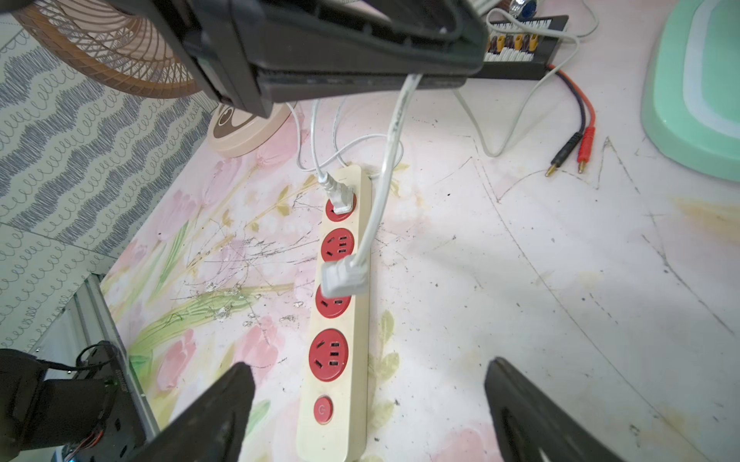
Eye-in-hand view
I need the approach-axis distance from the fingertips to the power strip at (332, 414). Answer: around 2in
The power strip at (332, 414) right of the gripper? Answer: nope
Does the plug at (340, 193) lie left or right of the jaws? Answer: left
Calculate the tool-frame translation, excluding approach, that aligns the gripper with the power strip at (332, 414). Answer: left: 1in, then down: 5in
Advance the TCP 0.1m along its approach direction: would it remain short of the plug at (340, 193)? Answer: yep
